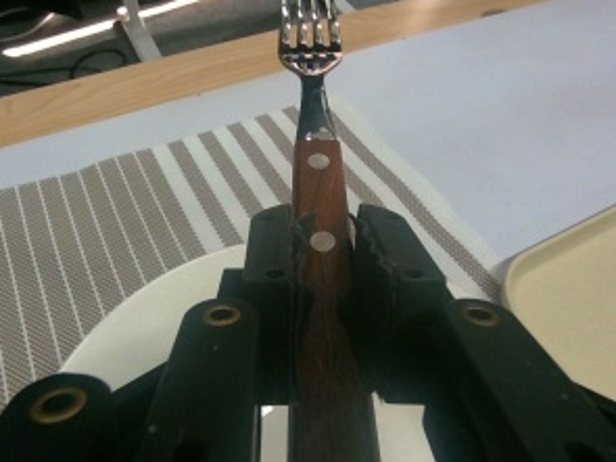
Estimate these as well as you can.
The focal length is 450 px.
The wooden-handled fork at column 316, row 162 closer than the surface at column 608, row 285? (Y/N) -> Y
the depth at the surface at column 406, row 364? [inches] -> 3.2 inches
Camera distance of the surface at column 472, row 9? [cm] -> 50.0 centimetres
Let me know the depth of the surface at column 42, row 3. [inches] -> 54.2 inches
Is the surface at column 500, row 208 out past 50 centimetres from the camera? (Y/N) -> N
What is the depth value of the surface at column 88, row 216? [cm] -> 26.8 centimetres
